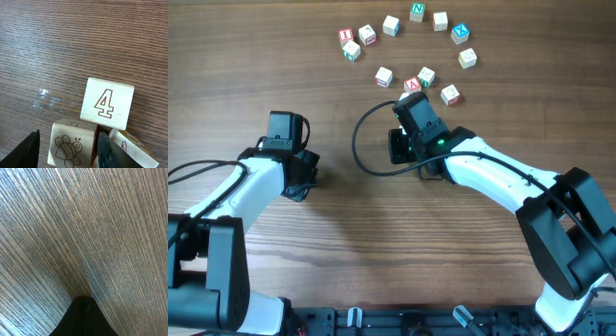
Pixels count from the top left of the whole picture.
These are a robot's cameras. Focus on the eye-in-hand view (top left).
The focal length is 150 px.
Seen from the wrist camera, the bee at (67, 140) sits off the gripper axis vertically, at 0.7 cm down.
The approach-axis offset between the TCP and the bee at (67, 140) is 0.6 cm.
